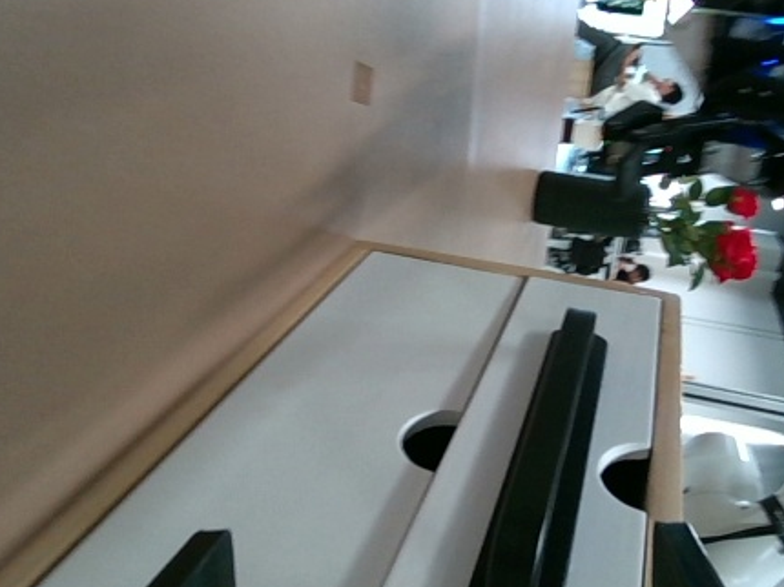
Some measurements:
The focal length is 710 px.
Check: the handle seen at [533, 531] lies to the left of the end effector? No
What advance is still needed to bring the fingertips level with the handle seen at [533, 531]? 51 mm
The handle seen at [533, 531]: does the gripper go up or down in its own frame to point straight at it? Down
